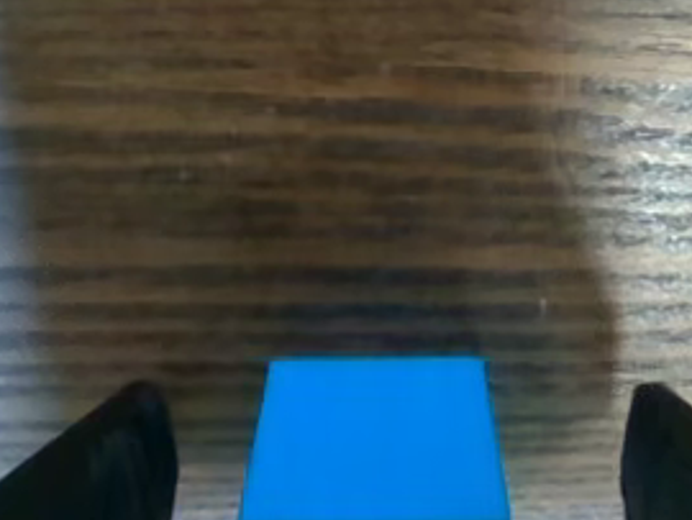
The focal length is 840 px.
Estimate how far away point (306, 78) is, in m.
0.09
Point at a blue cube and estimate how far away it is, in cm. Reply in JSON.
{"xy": [375, 503], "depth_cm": 7.8}
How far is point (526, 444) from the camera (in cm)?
10.5
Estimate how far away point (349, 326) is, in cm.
9.8
